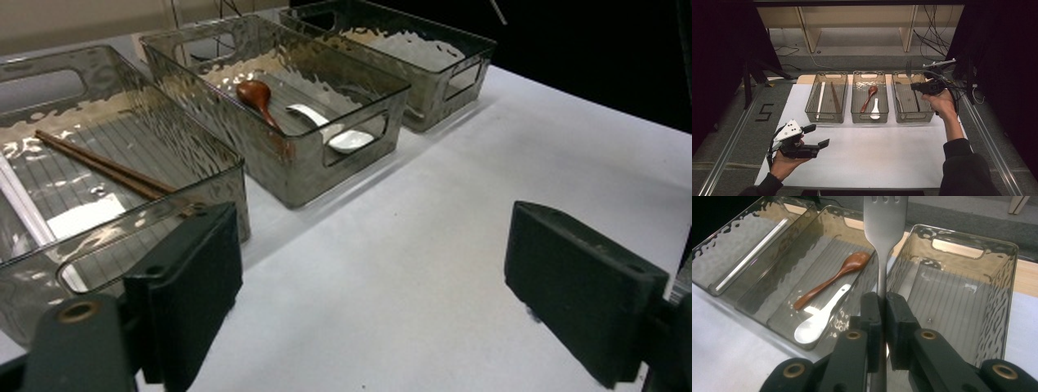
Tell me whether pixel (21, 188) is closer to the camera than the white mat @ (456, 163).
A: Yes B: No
A
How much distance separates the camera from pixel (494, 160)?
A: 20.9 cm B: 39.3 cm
B
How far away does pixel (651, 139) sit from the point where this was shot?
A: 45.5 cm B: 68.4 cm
A
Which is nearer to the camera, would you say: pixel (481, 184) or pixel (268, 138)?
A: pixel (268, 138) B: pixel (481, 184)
A
